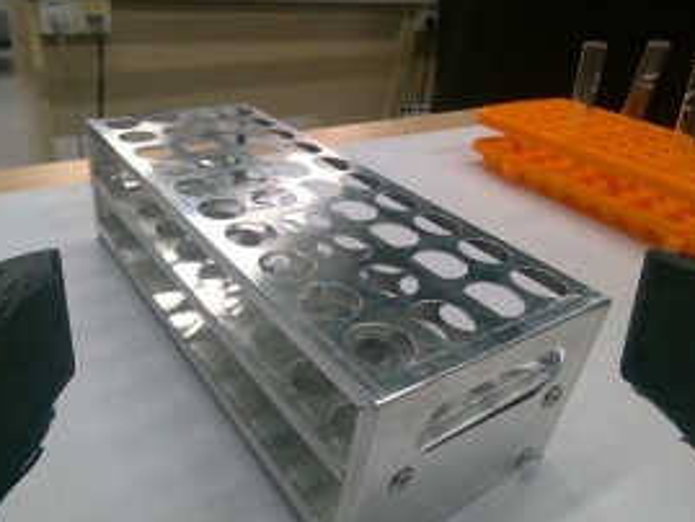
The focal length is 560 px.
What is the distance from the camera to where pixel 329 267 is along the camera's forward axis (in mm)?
185

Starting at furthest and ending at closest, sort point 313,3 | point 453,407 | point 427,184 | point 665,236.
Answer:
point 313,3, point 427,184, point 665,236, point 453,407

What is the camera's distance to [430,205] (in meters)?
0.24

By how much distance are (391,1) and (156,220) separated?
5.698ft

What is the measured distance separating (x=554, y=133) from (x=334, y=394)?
1.197 ft

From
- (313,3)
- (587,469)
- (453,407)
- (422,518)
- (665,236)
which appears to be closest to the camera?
(453,407)

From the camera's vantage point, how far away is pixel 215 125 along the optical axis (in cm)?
29.9

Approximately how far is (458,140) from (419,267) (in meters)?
0.41

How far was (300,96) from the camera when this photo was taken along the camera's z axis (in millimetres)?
1823

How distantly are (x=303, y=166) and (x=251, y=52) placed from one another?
1.53m

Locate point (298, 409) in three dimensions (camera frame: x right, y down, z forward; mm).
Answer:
(-15, 45, 169)

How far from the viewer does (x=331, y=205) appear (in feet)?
0.75

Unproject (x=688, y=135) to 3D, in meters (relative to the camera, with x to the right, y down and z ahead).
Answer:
(0.239, -0.089, 0.422)

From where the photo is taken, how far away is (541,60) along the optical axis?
1454 millimetres

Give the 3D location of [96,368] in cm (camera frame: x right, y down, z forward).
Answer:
(-11.0, 4.7, 23.5)

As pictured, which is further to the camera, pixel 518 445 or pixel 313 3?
pixel 313 3

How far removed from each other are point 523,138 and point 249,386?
1.116ft

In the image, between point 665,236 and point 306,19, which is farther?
point 306,19

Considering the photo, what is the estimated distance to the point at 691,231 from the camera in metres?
0.38

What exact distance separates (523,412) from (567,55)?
4.599 ft

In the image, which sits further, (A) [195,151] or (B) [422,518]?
(A) [195,151]

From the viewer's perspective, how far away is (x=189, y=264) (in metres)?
0.23

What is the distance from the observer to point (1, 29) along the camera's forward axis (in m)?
3.19
